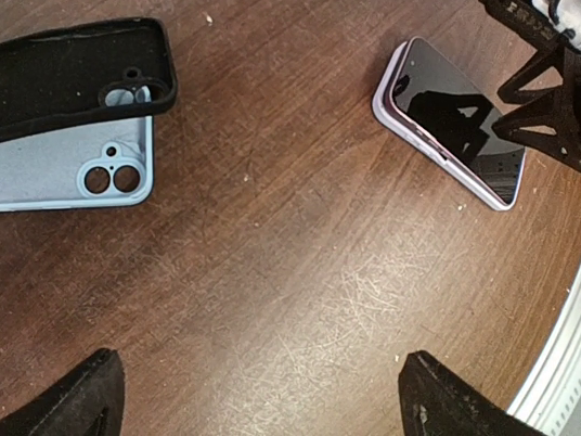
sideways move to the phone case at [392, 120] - right by 89 millimetres
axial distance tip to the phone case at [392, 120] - 173 millimetres
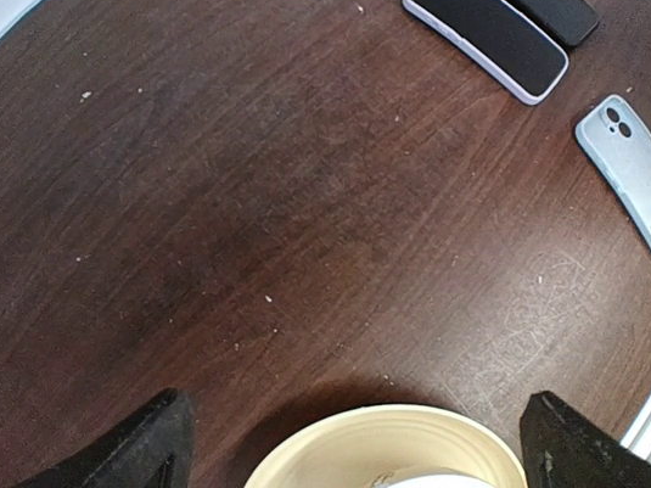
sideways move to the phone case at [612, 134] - right by 228 millimetres
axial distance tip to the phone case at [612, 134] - 252 millimetres
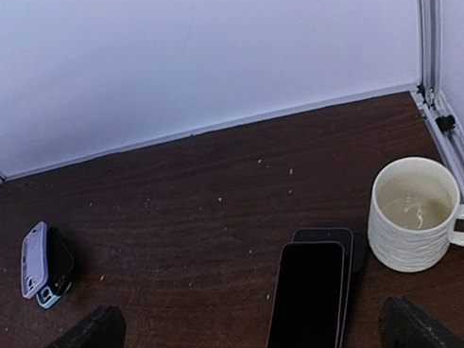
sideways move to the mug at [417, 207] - right by 202 millimetres
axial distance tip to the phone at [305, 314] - 140 millimetres
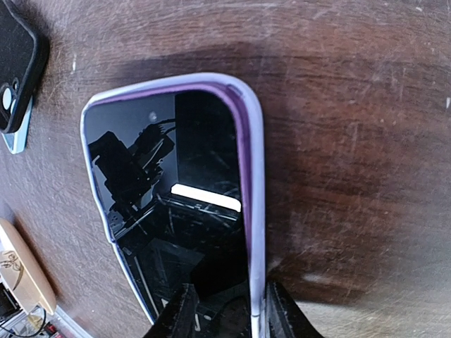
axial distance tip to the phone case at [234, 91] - 6 millimetres
